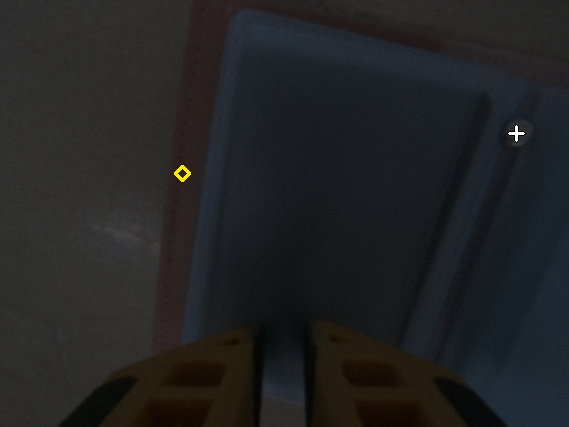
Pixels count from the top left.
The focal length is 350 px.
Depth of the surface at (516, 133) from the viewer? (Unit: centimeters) around 8.3 centimeters
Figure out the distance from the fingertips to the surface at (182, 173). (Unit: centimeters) around 5.3 centimeters
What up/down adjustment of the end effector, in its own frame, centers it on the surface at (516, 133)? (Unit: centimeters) 5.2 centimeters up
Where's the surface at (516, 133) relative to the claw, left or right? right
